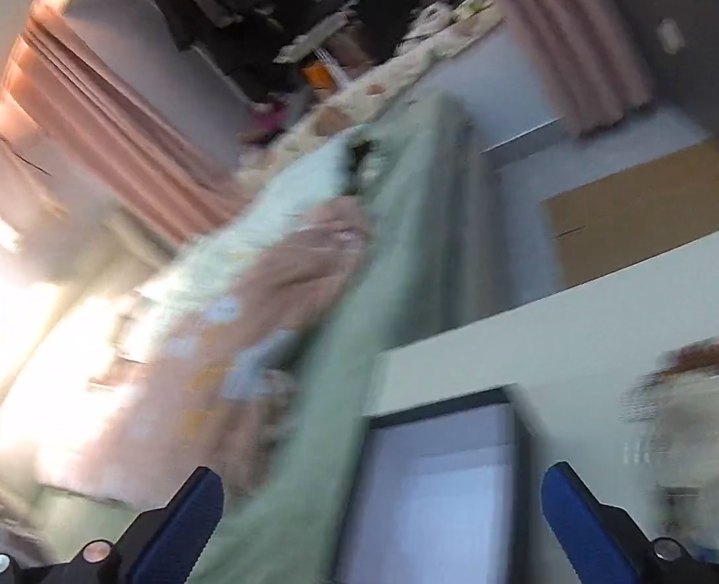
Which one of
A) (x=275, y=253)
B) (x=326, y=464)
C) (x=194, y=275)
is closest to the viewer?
(x=326, y=464)

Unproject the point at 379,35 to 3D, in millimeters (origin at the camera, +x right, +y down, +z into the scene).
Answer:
(77, -1228, 1643)

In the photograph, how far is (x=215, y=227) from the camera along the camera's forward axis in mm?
2143

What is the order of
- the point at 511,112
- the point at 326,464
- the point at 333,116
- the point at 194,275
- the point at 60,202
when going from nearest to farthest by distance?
the point at 326,464 < the point at 194,275 < the point at 511,112 < the point at 333,116 < the point at 60,202

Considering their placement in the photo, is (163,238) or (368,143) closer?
(368,143)

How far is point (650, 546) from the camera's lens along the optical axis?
0.05m

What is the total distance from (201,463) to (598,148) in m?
1.59

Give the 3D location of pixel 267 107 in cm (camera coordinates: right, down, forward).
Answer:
(-60.9, -124.1, 245.4)

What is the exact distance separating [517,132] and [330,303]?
1.41 m

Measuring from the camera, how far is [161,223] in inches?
86.92

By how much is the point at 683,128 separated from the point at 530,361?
145.8 centimetres

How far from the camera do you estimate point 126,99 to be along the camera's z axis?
1720 millimetres

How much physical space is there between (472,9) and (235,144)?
1.56 meters

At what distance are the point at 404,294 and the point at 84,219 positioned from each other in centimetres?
244.6

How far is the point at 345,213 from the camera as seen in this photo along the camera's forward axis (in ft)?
2.25

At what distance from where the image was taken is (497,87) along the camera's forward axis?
1446 millimetres

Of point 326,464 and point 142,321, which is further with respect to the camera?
point 142,321

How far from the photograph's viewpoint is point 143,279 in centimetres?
230.8

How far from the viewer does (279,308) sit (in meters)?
0.55

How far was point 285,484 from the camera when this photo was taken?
1.111ft

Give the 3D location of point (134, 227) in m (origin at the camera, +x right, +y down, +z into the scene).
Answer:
(-1.457, -0.461, 2.328)

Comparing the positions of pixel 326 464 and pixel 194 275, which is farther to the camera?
pixel 194 275

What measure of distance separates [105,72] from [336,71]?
124.9 cm
